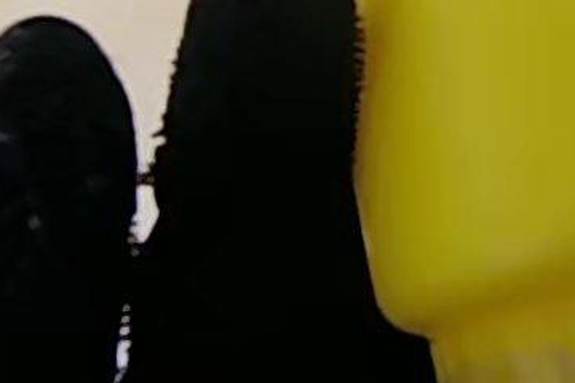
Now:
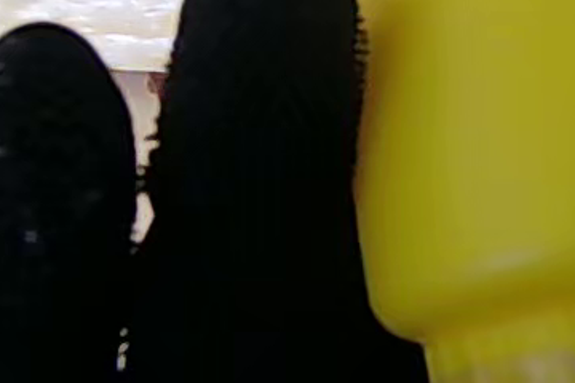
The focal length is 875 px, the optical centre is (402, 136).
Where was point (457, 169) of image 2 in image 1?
moved
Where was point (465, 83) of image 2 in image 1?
moved
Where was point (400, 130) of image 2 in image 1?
moved
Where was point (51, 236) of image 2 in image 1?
on the gripper
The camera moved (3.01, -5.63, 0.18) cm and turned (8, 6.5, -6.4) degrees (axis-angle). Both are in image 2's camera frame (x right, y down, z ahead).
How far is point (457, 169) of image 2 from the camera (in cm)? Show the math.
Match in image 1: it moved, so can't triangulate
Depth by eye ≈ 8.7 cm
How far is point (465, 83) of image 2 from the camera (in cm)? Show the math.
Match in image 1: it moved, so can't triangulate
Depth by eye ≈ 8.9 cm
